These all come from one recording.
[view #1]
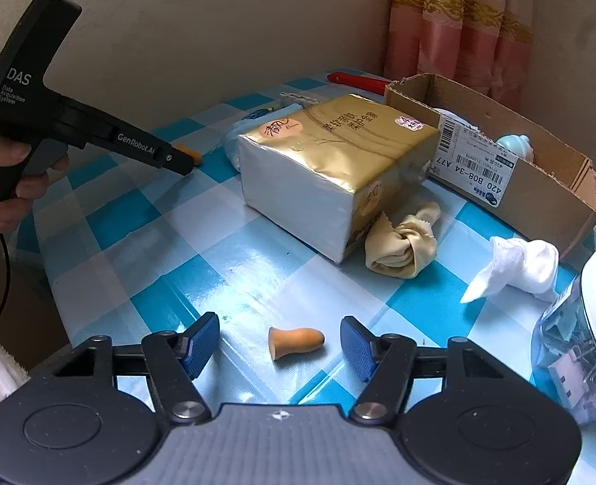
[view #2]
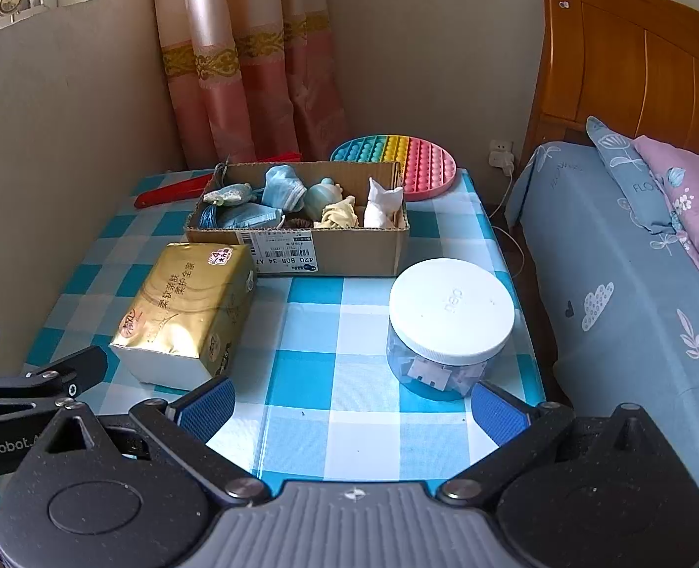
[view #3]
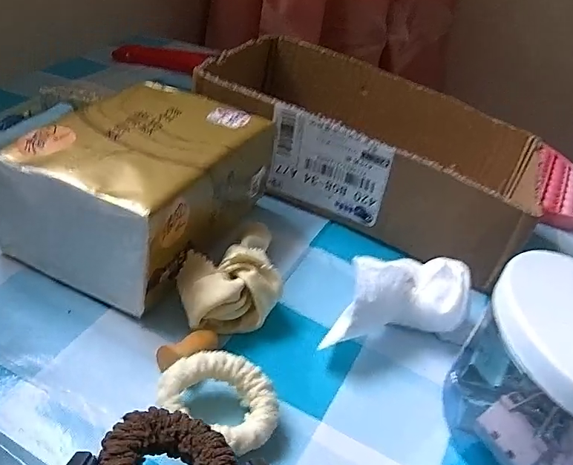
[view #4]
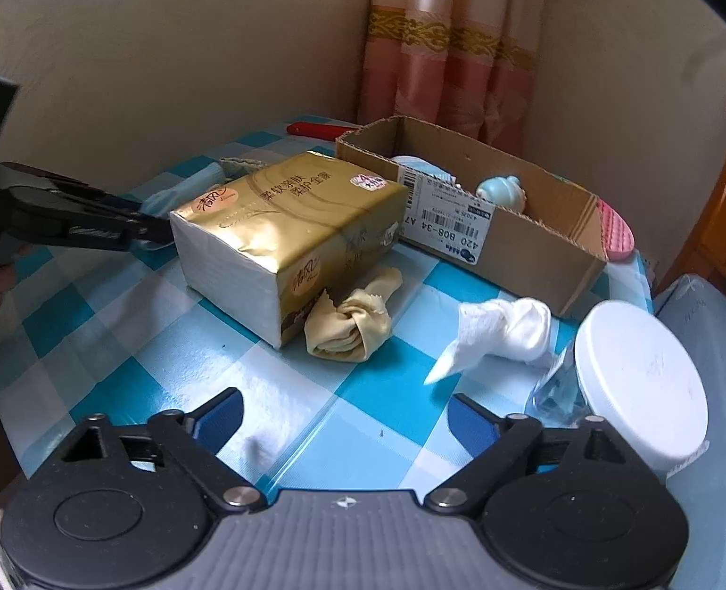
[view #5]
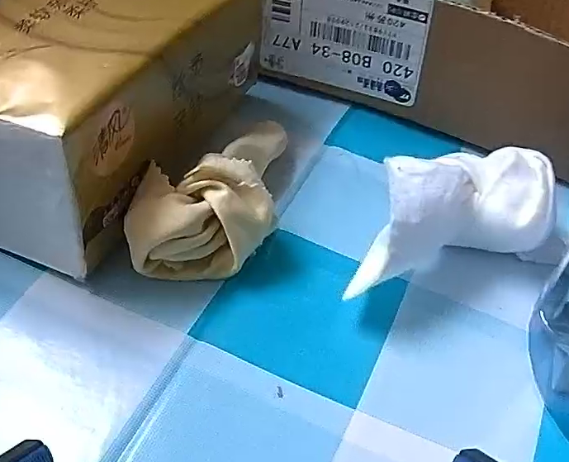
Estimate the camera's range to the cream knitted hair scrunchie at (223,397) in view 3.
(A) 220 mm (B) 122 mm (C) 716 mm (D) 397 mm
A

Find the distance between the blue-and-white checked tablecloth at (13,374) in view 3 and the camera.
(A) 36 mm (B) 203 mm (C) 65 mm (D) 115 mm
B

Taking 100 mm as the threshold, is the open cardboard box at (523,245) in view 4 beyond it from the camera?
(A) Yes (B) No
A

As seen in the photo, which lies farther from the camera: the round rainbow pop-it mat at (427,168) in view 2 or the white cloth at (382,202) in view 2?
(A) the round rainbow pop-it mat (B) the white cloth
A

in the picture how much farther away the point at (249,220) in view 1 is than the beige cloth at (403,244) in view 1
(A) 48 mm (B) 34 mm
A

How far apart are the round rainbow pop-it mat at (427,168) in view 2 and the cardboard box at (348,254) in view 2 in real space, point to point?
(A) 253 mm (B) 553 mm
A

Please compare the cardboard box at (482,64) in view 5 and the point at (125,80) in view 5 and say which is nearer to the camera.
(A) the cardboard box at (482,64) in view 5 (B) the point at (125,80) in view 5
B

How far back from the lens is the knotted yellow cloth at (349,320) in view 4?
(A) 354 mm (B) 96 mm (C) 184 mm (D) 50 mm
C

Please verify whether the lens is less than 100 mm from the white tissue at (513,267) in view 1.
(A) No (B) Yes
A

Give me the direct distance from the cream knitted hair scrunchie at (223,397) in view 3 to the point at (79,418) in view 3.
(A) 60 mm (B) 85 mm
A

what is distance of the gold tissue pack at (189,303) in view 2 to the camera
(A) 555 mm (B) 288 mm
B

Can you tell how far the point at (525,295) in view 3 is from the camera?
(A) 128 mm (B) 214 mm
B

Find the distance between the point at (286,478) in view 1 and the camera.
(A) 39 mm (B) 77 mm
A

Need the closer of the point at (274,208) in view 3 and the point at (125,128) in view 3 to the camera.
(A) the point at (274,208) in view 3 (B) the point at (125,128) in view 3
B

